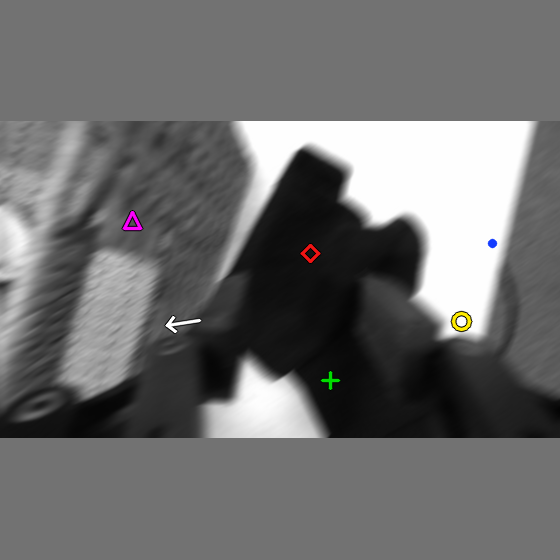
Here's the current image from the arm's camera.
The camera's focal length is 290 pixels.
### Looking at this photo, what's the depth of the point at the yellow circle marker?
16.8 cm

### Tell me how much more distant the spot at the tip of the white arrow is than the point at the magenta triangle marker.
4.3 cm

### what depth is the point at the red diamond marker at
17.3 cm

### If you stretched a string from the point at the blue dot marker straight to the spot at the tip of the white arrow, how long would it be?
19.0 cm

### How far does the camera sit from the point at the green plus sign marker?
17.2 cm

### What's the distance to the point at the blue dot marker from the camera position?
16.9 cm

